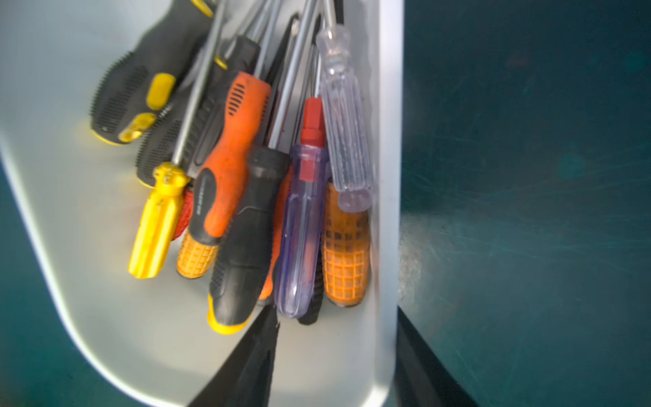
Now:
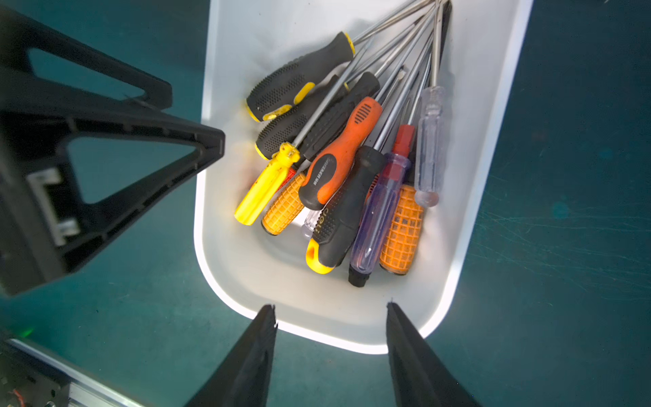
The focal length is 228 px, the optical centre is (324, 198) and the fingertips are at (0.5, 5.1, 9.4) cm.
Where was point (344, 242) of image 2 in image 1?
[247, 288]
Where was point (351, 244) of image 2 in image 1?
[261, 286]
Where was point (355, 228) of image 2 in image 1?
[261, 264]
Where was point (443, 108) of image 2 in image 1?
[352, 59]
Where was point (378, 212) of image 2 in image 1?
[296, 231]
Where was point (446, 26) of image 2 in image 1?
out of view
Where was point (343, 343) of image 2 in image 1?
out of view
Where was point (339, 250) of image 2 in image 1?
[243, 300]
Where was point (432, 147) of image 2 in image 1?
[341, 123]
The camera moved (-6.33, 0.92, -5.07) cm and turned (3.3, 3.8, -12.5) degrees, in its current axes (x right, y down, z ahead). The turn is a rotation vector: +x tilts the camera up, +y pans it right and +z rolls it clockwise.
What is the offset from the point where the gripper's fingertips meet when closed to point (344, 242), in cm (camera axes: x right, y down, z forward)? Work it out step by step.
In image 1: (247, 288)
Lens distortion: small
With the camera's turn undone = (247, 288) rotated by (-3.3, -3.8, 12.5) degrees = (208, 285)
Shift in x = 208 - 344 = -136 px
Pixels from centre = 208 - 324 = -116 px
Depth = (focal length · move right - pixels from centre · move ahead) / shift = (228 · (-6.33) - (-116) · (-5.07)) / (-136) = (-1443.24 - 588.12) / (-136) = -2031.36 / (-136) = 14.9 cm
Right of the camera ≈ 1.3 cm
Down from the camera ≈ 2.7 cm
From the fingertips = (right, down, depth) - fingertips = (1.3, 2.7, 14.9) - (0.5, 5.1, 9.4) = (0.8, -2.4, 5.5) cm
If I closed now, would that point be between the fingertips? no
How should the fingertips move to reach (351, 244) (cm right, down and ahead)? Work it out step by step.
In image 1: (261, 286)
Lens distortion: small
With the camera's turn undone = (261, 286) rotated by (-3.3, -3.8, 12.5) degrees = (223, 285)
Shift in x = 223 - 351 = -128 px
Pixels from centre = 223 - 324 = -101 px
Depth = (focal length · move right - pixels from centre · move ahead) / shift = (228 · (-6.33) - (-101) · (-5.07)) / (-128) = (-1443.24 - 512.07) / (-128) = -1955.31 / (-128) = 15.3 cm
Right of the camera ≈ 1.8 cm
Down from the camera ≈ 2.9 cm
From the fingertips = (right, down, depth) - fingertips = (1.8, 2.9, 15.3) - (0.5, 5.1, 9.4) = (1.3, -2.2, 5.9) cm
If I closed now, would that point be between the fingertips? no
